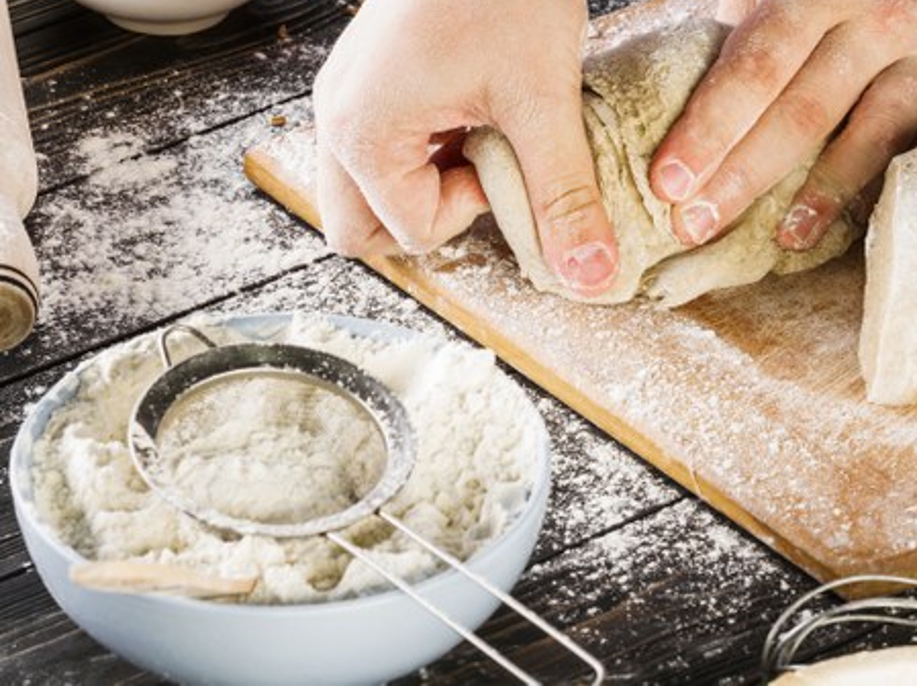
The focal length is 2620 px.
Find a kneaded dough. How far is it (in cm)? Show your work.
Location: (623, 172)
Opposite edges: (476, 131), (795, 270)
Span in pixels = √((795 − 476)² + (270 − 131)²) = 348 px
Physical span ≈ 12.9 cm
Depth = focal length × physical span / span in pixels = 2620 × 12.9 / 348 = 97.1 cm
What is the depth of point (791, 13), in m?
0.998
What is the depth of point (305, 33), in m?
1.174
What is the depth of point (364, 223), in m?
0.984
